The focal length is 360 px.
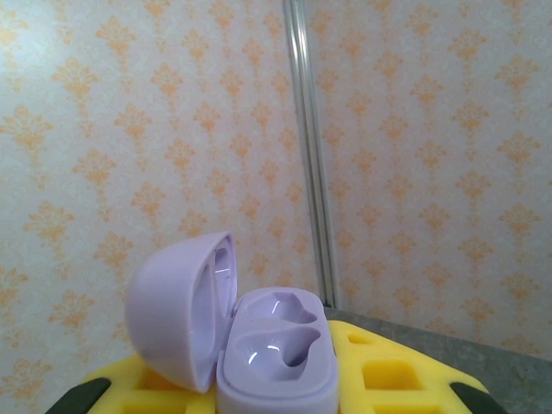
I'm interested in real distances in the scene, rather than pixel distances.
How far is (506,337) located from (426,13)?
62.0 centimetres

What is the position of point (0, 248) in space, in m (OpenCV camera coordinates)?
(-0.332, 0.050, 0.427)

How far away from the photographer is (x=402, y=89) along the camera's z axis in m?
0.703

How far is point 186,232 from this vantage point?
0.622 metres

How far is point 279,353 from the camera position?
6.9cm

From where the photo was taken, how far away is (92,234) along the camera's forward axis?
1.659 feet

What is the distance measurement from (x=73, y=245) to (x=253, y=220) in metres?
0.343

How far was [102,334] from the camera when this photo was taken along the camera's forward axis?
518 mm

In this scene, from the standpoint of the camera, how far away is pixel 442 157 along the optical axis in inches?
26.86

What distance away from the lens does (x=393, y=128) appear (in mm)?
731

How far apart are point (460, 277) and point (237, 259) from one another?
442mm

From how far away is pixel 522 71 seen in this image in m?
0.576

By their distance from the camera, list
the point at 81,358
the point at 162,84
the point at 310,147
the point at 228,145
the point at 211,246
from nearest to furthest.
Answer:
the point at 211,246 → the point at 81,358 → the point at 162,84 → the point at 228,145 → the point at 310,147

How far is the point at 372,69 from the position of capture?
73.2 centimetres

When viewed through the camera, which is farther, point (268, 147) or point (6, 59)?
point (268, 147)

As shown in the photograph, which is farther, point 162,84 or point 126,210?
point 162,84

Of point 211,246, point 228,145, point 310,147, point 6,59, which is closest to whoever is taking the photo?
point 211,246

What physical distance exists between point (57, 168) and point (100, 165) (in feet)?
0.185

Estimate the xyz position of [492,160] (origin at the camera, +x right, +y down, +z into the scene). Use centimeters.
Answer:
(37.9, -8.1, 63.0)

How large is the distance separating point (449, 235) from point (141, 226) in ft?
1.873

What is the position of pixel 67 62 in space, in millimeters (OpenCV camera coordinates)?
(-280, -193, 477)

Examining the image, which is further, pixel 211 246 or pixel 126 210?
pixel 126 210

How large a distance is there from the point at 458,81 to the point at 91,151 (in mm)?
617
